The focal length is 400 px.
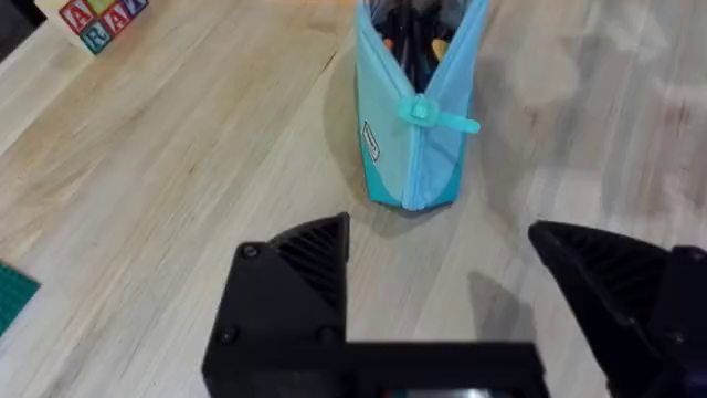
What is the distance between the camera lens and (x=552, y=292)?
12.50 inches

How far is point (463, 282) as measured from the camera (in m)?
0.32

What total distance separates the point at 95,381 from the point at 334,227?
9.60 inches

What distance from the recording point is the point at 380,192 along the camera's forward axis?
0.34 meters

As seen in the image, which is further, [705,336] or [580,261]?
[580,261]

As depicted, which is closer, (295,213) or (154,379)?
(154,379)

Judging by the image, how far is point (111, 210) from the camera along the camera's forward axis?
356 millimetres

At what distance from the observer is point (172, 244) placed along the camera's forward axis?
1.117 feet

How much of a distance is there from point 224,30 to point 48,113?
0.653 feet

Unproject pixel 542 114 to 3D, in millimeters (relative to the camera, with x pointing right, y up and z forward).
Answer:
(189, 86, 394)

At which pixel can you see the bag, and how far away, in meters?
[414, 155], 0.286 meters

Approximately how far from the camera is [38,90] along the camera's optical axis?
1.372 ft

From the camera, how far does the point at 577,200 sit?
1.155 feet

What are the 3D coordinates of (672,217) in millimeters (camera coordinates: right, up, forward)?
(276, -12, 344)

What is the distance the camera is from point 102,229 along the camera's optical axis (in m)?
0.35

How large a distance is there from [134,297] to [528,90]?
0.41 meters

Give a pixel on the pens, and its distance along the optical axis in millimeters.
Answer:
[408, 27], 395 millimeters

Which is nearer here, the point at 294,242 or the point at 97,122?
the point at 294,242

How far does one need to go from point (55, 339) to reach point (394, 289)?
265mm
